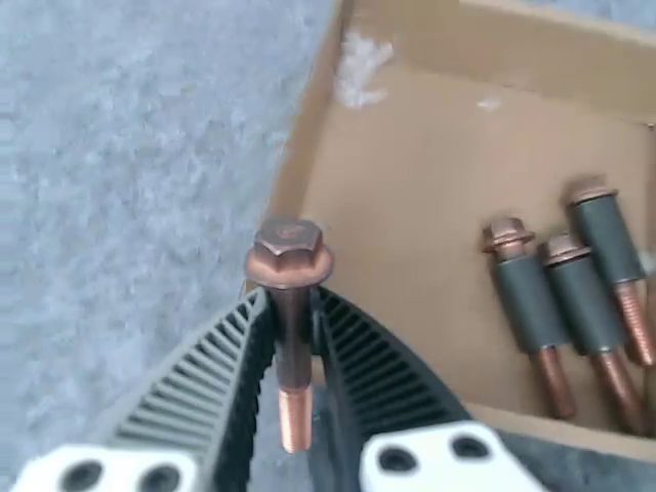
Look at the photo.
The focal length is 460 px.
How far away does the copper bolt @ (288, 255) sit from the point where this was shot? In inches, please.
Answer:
4.1 inches
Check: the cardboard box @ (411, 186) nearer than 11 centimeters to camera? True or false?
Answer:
false
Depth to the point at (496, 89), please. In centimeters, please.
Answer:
21.3 centimeters
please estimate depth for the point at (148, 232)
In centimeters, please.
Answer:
19.2 centimeters
